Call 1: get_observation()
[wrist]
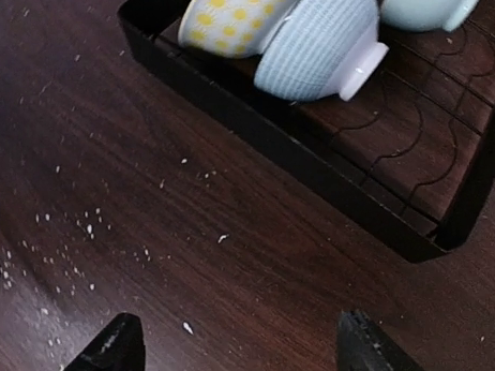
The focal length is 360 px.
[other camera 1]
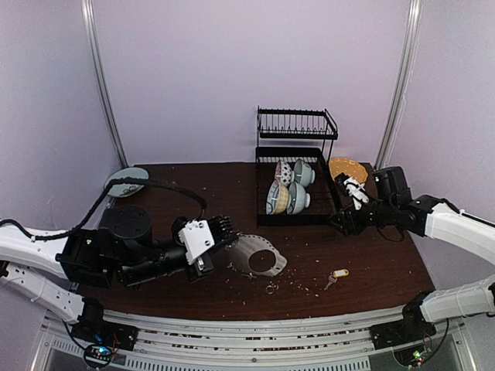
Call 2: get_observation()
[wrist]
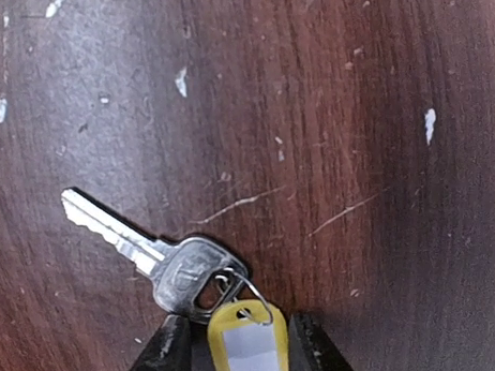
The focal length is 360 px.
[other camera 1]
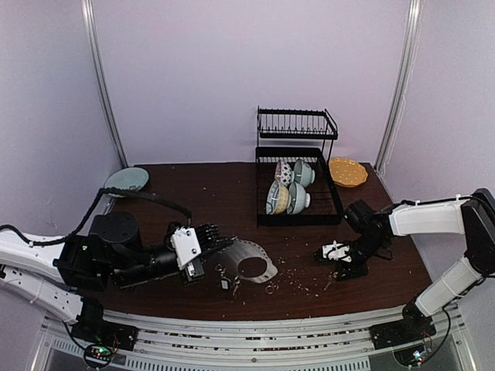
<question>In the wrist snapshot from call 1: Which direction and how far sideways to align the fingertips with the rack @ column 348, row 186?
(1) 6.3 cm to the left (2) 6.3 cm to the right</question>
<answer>(2)</answer>
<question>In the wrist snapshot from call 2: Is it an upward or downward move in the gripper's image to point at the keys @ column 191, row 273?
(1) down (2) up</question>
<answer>(2)</answer>
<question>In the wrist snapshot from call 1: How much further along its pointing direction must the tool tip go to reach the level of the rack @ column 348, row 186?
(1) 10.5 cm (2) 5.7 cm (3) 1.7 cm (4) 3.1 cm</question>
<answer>(1)</answer>
